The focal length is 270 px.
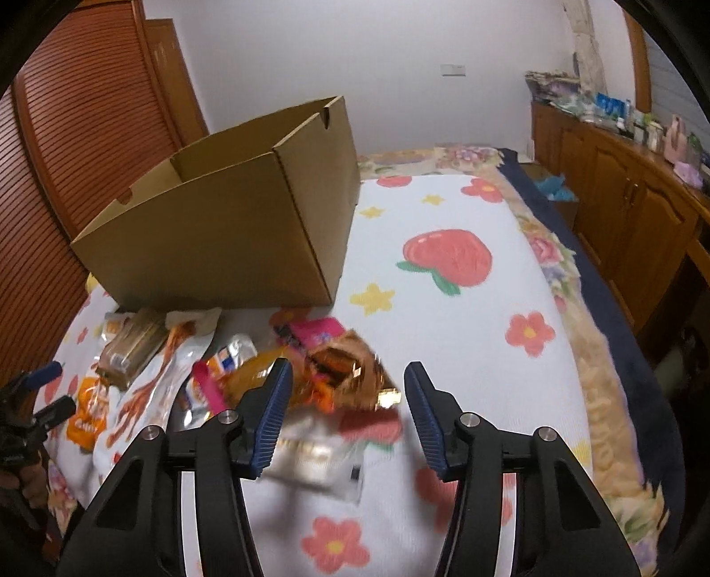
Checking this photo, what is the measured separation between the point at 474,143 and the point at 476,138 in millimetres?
45

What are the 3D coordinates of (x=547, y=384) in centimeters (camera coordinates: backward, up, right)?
(-12.4, -5.5, 11.4)

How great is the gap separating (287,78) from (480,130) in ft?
4.80

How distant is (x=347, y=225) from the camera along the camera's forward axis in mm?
258

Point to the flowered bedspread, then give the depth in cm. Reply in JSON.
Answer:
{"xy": [467, 355], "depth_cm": 15.4}

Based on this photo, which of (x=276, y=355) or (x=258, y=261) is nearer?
(x=276, y=355)

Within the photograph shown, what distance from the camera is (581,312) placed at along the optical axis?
435 millimetres

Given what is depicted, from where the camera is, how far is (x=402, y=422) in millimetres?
135

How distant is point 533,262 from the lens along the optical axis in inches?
7.58

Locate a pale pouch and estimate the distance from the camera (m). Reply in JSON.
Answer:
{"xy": [310, 457], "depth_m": 0.118}

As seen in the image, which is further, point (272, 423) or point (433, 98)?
point (433, 98)

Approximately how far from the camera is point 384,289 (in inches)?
8.17

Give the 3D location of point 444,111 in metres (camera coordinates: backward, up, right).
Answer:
(-1.588, 1.271, 0.651)

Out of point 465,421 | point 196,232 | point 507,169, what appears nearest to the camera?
point 465,421

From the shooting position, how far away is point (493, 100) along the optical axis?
1.44 metres

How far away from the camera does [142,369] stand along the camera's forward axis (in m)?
0.18

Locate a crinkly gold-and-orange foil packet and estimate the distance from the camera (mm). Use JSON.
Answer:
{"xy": [350, 368], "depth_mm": 138}

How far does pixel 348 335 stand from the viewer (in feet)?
0.55

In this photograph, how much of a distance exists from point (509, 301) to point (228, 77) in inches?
92.95

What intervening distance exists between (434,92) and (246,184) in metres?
2.00
